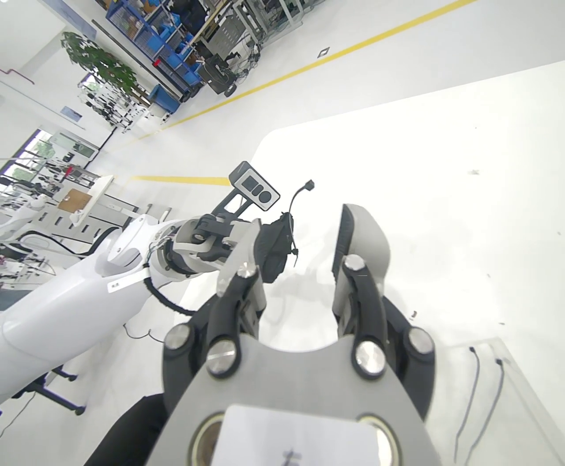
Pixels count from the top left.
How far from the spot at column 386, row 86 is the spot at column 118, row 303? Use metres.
1.80m.
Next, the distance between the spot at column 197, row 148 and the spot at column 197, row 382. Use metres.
3.44m.
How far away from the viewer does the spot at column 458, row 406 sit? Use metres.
0.19m.
